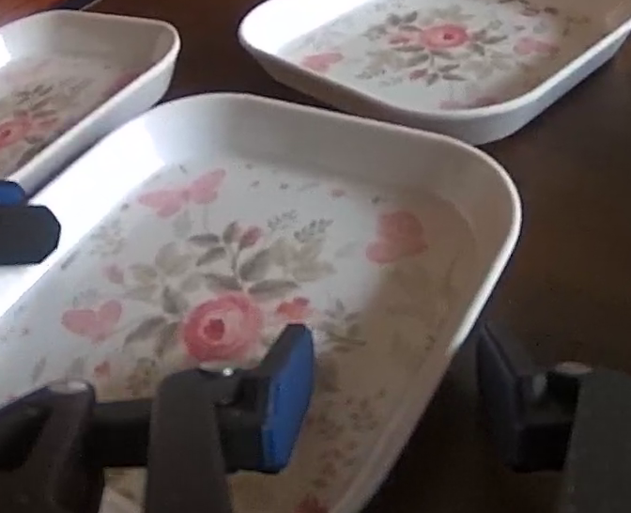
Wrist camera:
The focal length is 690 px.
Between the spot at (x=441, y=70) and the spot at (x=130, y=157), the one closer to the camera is the spot at (x=130, y=157).
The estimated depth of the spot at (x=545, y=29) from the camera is 0.30 m.
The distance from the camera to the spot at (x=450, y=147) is 0.21 m.
